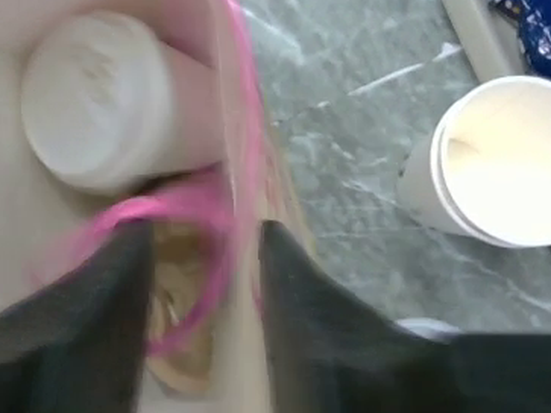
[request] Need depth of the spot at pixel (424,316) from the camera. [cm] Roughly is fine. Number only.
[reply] 43
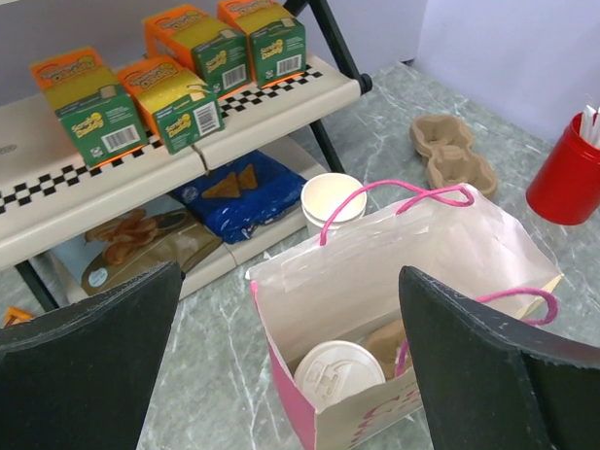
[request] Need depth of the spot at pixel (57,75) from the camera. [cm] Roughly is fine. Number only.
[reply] 41
